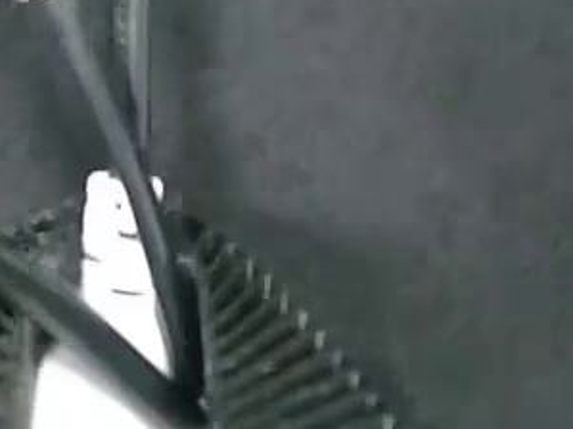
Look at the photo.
I want to know how far the white two-prong plug at (104, 426) is from the camera.
[A] 6.1 centimetres
[B] 12.6 centimetres
B

I want to know how far the point at (453, 188) is from the camera.
[A] 14.0 centimetres
[B] 23.1 centimetres
[C] 8.5 centimetres
A

Which is closer to where the photo was taken from, the point at (365, 56) or the point at (510, 322)?
[A] the point at (510, 322)
[B] the point at (365, 56)
B

What's the spatial distance between the white two-prong plug at (104, 426) and the point at (365, 56)?
[A] 13.6 centimetres
[B] 6.5 centimetres
B

distance camera the point at (368, 309)
[A] 6.8 centimetres
[B] 14.4 centimetres
B

Find the depth of the point at (405, 33).
[A] 13.0 centimetres
[B] 6.1 centimetres
A

